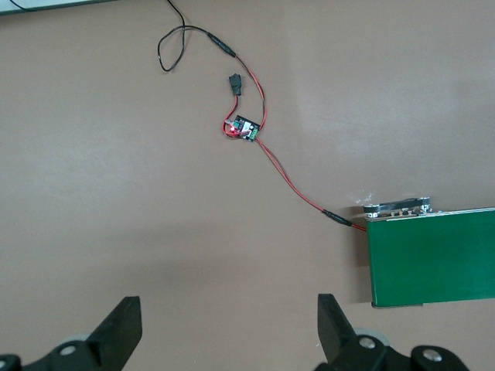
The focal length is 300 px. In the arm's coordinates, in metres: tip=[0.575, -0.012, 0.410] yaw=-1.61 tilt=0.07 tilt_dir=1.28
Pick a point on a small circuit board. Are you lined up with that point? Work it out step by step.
Small circuit board: at (244, 127)
Going straight down, the gripper lands at: (260, 205)
Offset right in the picture: about -0.026 m
Offset up in the picture: about 0.150 m
Picture right, in the arm's axes = (cos(yaw), sin(yaw)) = (cos(-1.61), sin(-1.61)) = (-0.039, -0.999)
Picture up, in the arm's axes = (-sin(yaw), cos(yaw)) = (0.999, -0.039)
Move = offset right * picture right + offset up * picture up = -0.026 * (-0.039, -0.999) + 0.150 * (0.999, -0.039) = (0.151, 0.020) m
Goal = tip + move = (0.575, -0.012) + (0.151, 0.020) = (0.726, 0.008) m
Length of the move = sqrt(0.151^2 + 0.020^2) = 0.152 m
Lined up (within 0.02 m)? 0.152 >= 0.02, so no
